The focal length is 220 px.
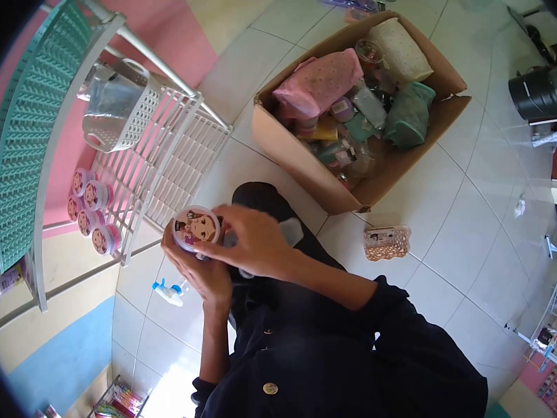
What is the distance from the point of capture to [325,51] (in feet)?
1.355

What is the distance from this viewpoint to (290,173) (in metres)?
0.550

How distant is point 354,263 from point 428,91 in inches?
22.88

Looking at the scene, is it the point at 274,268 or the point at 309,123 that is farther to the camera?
the point at 309,123

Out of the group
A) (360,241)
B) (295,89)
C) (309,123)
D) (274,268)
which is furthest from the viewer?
(360,241)

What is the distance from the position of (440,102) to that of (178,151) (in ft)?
2.930

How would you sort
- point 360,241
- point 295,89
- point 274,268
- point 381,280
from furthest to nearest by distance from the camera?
point 360,241
point 295,89
point 381,280
point 274,268

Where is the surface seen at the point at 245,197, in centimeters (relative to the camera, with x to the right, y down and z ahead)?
(-8.3, -3.0, 54.4)

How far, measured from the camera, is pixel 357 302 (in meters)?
0.269

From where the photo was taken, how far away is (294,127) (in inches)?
21.45

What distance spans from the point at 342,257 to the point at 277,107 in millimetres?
471

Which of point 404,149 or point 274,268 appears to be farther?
point 404,149

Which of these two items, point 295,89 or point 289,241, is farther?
point 295,89

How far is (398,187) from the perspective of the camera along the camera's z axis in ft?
2.044

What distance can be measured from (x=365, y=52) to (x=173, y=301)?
2.945ft

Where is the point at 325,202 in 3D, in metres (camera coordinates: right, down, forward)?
(0.115, -0.015, 0.514)

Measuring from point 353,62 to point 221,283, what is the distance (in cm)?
51.9

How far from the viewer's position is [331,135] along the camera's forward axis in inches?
21.25

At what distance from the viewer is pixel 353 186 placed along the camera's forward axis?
1.958 ft

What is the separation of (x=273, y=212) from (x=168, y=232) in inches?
11.44

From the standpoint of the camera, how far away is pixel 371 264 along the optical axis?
0.639m

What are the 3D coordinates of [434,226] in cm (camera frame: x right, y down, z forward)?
(56.3, 5.9, 62.5)

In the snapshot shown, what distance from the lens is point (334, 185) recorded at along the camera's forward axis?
1.443ft
